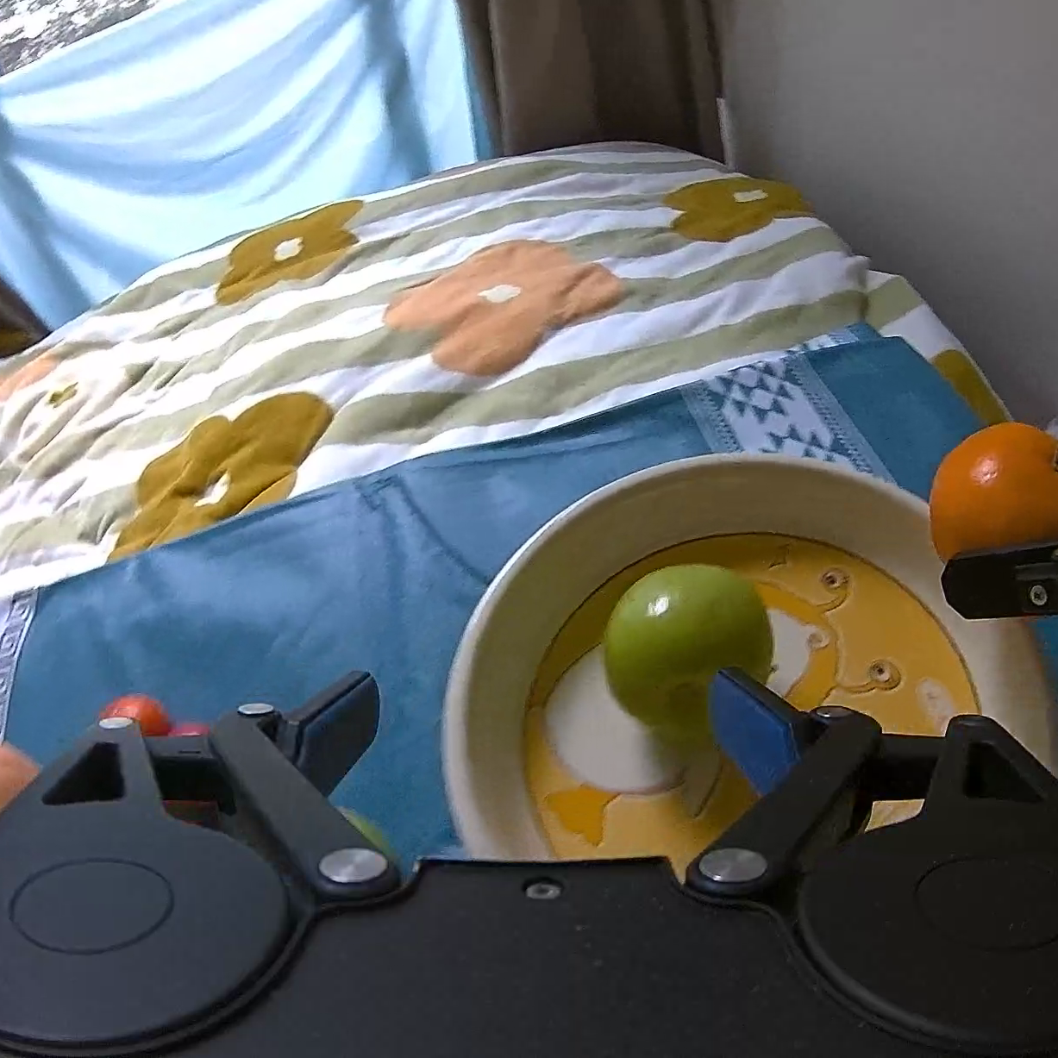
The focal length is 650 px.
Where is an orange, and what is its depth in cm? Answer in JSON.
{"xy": [1011, 484], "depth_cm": 13.9}
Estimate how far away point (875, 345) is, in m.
0.31
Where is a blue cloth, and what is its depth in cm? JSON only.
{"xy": [307, 78], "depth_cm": 105.8}
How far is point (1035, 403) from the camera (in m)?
0.66
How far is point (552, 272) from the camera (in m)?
0.77
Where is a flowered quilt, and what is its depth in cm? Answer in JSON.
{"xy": [509, 297], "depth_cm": 74.1}
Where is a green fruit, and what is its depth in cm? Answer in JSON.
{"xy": [685, 623], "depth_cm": 17.5}
